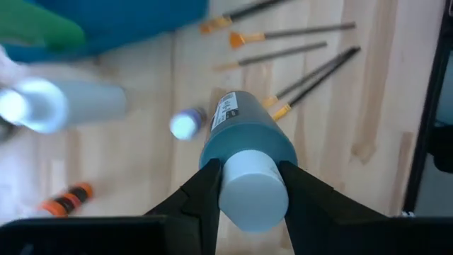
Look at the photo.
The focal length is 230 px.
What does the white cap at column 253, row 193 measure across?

0.024 m

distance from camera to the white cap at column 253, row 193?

0.084 m

